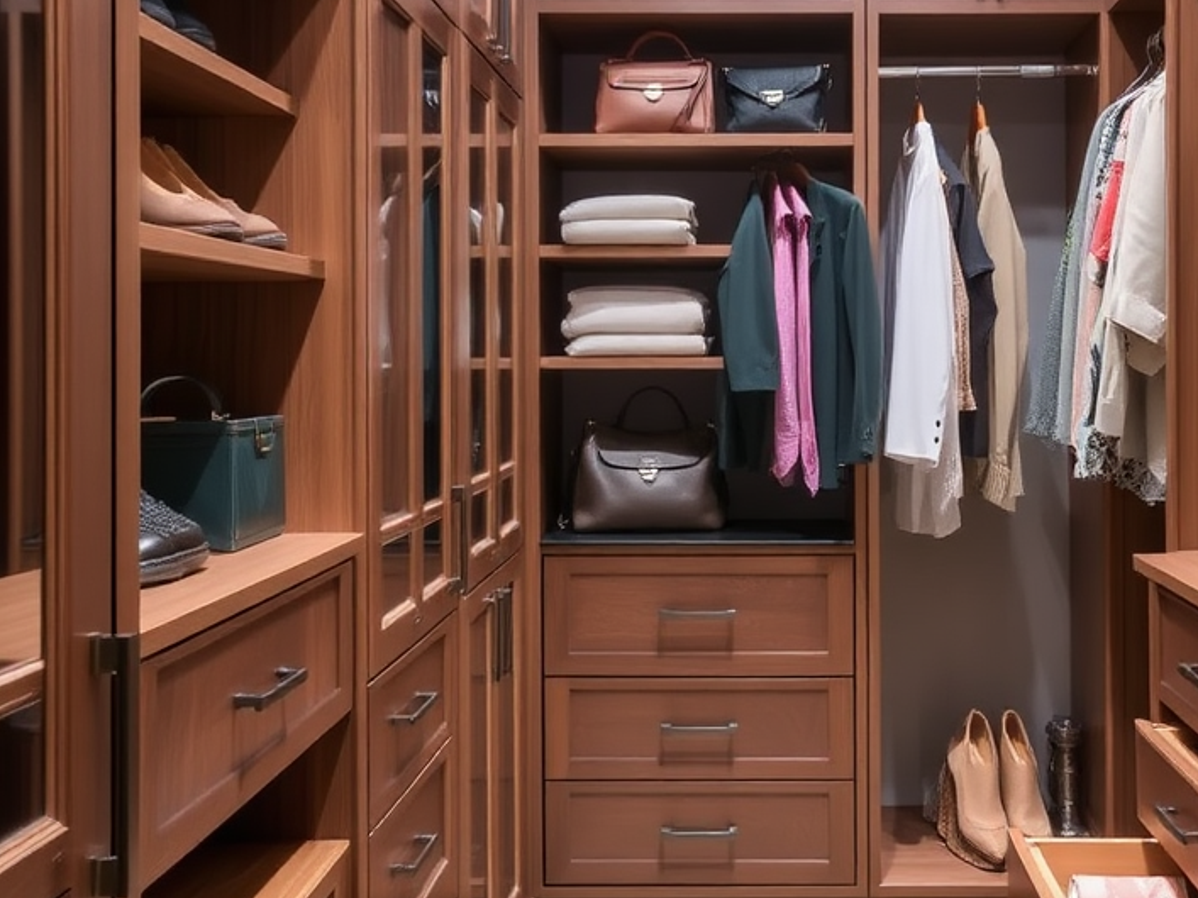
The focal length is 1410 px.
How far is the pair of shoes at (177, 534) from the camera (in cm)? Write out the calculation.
Edge pixels: (142, 490), (142, 586)
Actual span parallel to the image plane ≈ 9.6 cm
Span in the image = 586 - 490 = 96 px
Distance from the camera = focal length * actual span / span in the image = 1410 * 9.6 / 96 = 141.0 cm
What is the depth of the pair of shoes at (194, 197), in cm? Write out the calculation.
Edge pixels: (139, 202), (286, 236)
Actual span parallel to the image plane ≈ 16.3 cm
Span in the image = sqrt((286 - 139)^2 + (236 - 202)^2) = 151 px
Distance from the camera = focal length * actual span / span in the image = 1410 * 16.3 / 151 = 152.2 cm
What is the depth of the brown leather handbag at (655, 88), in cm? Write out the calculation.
Edge pixels: (598, 83), (713, 83)
Actual span parallel to the image plane ≈ 25.7 cm
Span in the image = 713 - 598 = 115 px
Distance from the camera = focal length * actual span / span in the image = 1410 * 25.7 / 115 = 315.1 cm
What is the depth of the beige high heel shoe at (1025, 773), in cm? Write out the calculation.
Edge pixels: (1004, 710), (1033, 838)
Actual span parallel to the image plane ≈ 30.4 cm
Span in the image = sqrt((1033 - 1004)^2 + (838 - 710)^2) = 131 px
Distance from the camera = focal length * actual span / span in the image = 1410 * 30.4 / 131 = 327.2 cm
